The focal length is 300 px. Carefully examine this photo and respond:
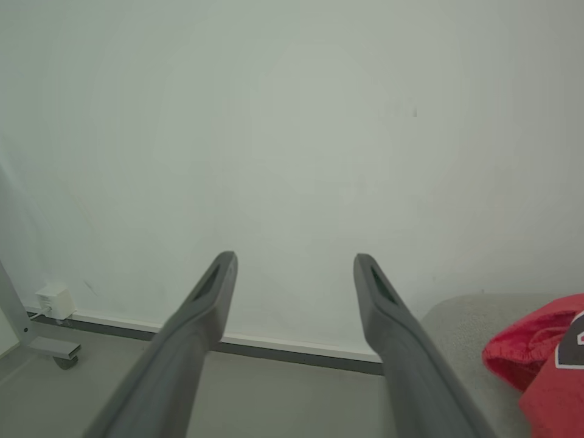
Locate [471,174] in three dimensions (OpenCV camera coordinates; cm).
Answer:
(30.6, -7.5, 49.5)

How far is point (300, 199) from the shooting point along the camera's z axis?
0.586 metres

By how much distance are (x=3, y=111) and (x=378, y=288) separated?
0.971 metres

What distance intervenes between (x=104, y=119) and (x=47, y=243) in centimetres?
43.9

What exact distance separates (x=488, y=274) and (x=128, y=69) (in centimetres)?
79.8

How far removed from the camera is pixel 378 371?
2.210 feet

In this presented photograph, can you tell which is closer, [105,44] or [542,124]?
[542,124]

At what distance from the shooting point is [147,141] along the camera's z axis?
0.622 meters

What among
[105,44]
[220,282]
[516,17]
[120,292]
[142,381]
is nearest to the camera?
[142,381]

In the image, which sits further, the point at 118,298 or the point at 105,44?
the point at 118,298

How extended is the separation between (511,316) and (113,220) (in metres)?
0.812

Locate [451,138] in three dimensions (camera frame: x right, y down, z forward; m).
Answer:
(0.263, -0.133, 0.482)

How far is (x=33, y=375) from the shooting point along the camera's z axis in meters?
0.764

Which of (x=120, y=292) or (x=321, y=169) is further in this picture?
(x=120, y=292)

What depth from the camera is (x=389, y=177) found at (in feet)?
1.737

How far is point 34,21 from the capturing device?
581mm

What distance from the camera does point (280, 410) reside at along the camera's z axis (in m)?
0.620

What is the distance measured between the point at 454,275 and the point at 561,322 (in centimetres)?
31.8

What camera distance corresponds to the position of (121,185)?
0.680 m

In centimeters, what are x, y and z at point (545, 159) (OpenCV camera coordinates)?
(40.8, -9.7, 45.8)

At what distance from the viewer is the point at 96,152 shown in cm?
66.5

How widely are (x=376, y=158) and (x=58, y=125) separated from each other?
2.293ft

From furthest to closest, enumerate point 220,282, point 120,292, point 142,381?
point 120,292, point 220,282, point 142,381
